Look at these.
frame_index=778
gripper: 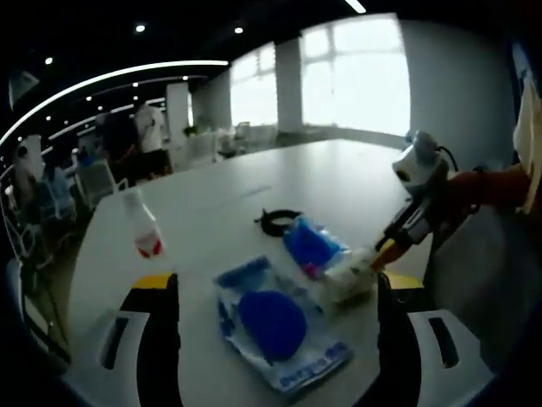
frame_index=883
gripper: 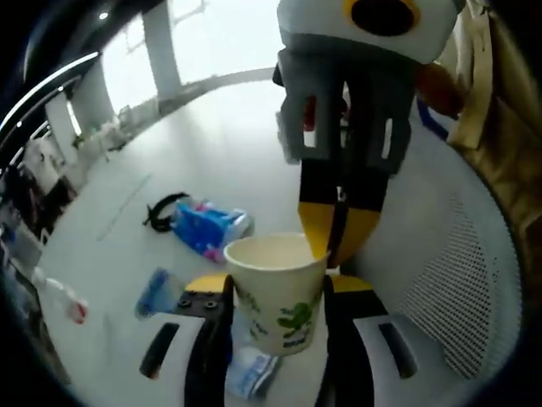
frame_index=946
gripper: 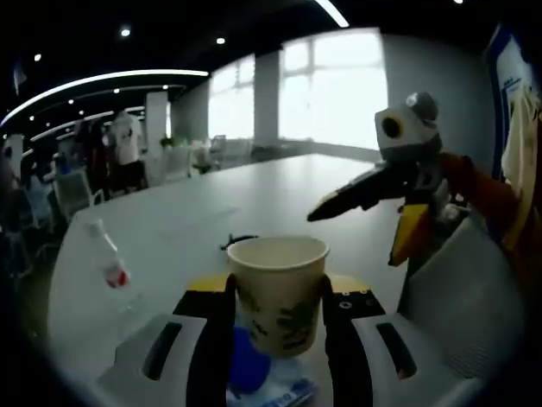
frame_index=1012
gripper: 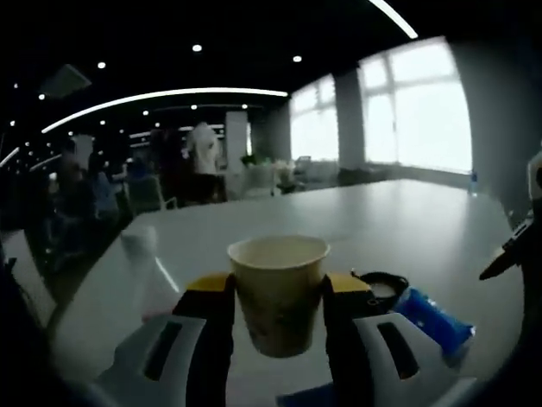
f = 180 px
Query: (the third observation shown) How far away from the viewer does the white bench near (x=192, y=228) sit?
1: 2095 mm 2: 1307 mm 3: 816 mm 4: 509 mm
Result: 4
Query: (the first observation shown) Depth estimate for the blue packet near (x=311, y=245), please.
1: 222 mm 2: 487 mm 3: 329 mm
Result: 3
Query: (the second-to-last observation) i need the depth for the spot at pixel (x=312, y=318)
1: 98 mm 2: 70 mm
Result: 1
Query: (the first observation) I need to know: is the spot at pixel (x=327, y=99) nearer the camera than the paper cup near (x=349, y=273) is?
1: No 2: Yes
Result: 1
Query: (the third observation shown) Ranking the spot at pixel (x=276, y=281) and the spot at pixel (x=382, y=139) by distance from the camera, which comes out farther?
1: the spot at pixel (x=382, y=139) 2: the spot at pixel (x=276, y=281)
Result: 1
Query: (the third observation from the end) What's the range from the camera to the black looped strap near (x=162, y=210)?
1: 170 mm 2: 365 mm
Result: 2
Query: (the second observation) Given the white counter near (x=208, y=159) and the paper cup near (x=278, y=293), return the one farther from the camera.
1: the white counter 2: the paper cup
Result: 1
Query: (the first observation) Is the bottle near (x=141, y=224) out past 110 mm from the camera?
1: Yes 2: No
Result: 1
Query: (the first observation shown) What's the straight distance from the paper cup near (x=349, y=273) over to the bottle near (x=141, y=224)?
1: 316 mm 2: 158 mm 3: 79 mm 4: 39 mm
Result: 1
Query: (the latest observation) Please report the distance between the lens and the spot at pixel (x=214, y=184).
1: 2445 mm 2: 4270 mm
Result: 1
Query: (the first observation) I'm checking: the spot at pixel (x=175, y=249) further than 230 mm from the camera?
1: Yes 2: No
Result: 1
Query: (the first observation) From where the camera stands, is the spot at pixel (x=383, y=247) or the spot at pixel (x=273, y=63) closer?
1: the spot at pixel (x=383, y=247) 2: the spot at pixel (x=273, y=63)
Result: 1
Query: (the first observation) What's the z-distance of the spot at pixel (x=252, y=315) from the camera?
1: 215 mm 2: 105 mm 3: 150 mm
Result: 1
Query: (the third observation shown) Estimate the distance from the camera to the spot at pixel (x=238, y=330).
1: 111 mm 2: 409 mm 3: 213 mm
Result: 3
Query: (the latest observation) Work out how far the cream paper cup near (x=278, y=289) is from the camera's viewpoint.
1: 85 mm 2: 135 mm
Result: 1
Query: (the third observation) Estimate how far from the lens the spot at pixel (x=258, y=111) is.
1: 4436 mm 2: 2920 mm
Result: 2
